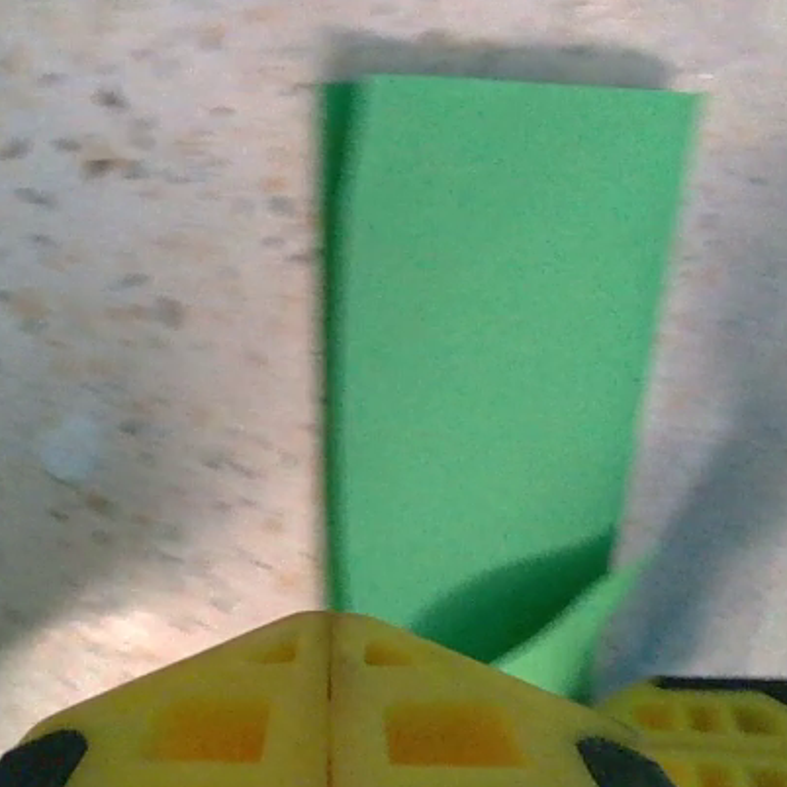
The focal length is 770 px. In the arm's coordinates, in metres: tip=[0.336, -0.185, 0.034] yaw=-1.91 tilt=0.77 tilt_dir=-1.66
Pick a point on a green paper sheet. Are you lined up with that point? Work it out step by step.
Green paper sheet: pixel (500, 212)
Spot straight below the gripper: (219, 579)
Error right in the image ≈ 0.060 m
Error up in the image ≈ 0.048 m
Image right, in the arm's axes = (cos(yaw), sin(yaw)) = (cos(-1.91), sin(-1.91)) = (-0.333, -0.943)
Image up, in the arm's axes = (-sin(yaw), cos(yaw)) = (0.943, -0.333)
Move = error right · image right + error up · image up = 0.060 · (-0.333, -0.943) + 0.048 · (0.943, -0.333) = (0.025, -0.073) m
New position = tip + move = (0.336, -0.185) + (0.025, -0.073) = (0.361, -0.258) m
Length of the move = √(0.025² + (-0.073)²) = 0.077 m
Lined up (within 0.02 m)? 0.077 ≥ 0.02, so no
